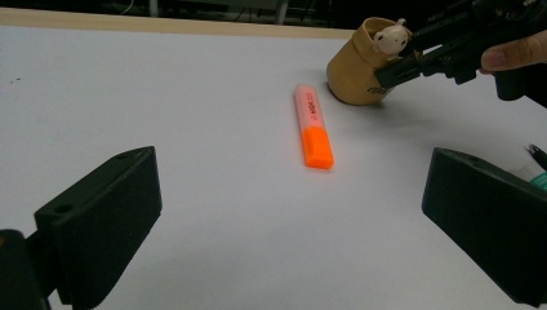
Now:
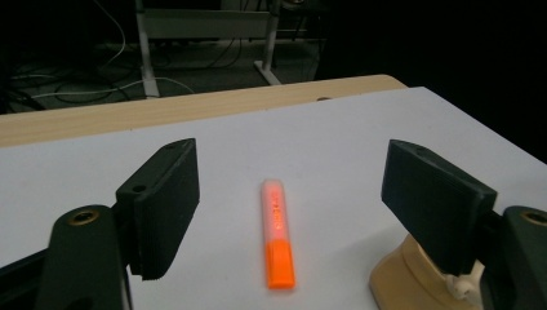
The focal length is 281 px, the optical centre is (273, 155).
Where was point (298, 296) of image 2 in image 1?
[334, 176]
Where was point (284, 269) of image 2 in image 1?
[322, 148]
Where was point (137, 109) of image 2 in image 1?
[164, 23]
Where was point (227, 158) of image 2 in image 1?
[258, 67]
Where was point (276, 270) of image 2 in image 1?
[315, 149]
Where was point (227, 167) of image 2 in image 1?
[259, 74]
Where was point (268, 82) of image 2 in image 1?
hidden
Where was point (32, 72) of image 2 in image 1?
hidden
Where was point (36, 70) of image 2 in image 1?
hidden
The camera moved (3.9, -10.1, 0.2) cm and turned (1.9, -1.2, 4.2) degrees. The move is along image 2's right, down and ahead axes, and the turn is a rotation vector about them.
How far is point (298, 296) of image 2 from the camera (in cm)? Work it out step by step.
In image 1: (334, 176)
Lens distortion: small
With the camera's turn undone = (334, 176) rotated by (-1.9, 1.2, -4.2) degrees = (342, 181)
Shift in y = 181 − 296 = -115 px
Pixels from centre = 181 − 155 = 26 px
Depth = (focal length × move down − pixels from centre × move ahead) / shift = (281 × (-10.1) − 26 × 0.2) / (-115) = (-2838.1 − 5.2) / (-115) = -2843.3 / (-115) = 24.7 cm
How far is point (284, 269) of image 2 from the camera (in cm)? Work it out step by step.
In image 1: (322, 148)
Lens distortion: small
With the camera's turn undone = (322, 148) rotated by (-1.9, 1.2, -4.2) degrees = (328, 154)
Shift in y = 154 − 269 = -115 px
Pixels from centre = 154 − 155 = -1 px
Depth = (focal length × move down − pixels from centre × move ahead) / shift = (281 × (-10.1) − (-1) × 0.2) / (-115) = (-2838.1 − (-0.2)) / (-115) = -2837.9 / (-115) = 24.7 cm
